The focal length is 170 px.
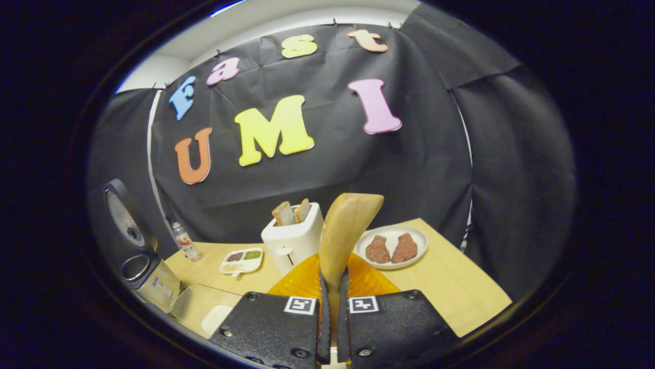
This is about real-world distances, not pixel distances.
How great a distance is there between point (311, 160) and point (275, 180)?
0.605 ft

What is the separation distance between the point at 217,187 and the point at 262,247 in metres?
0.40

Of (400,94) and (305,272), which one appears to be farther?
(400,94)

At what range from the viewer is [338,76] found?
1.969ft

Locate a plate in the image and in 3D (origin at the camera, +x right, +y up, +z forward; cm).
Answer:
(417, 237), at (25.9, -16.3, 41.7)

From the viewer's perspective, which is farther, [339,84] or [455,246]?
[455,246]

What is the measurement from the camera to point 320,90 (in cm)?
62.4

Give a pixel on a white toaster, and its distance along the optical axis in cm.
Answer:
[294, 238], 32.8 cm

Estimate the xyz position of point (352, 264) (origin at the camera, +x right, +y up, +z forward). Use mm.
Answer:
(17, -66, 113)

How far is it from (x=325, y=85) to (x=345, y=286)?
802mm

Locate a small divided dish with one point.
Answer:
(241, 260)

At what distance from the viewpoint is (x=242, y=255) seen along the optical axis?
49.4cm

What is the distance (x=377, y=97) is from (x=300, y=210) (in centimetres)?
61.8

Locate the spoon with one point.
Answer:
(348, 225)

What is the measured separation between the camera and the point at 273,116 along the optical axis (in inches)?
25.56

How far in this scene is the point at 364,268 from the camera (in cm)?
10.6

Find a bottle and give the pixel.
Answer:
(185, 241)

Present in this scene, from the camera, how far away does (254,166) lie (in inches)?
26.50

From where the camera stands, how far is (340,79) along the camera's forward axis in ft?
1.98

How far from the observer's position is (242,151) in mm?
660

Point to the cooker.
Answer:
(140, 269)

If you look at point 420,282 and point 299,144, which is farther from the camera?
point 299,144

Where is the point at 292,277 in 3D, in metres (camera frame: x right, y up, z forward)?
(-0.025, -0.069, 0.096)
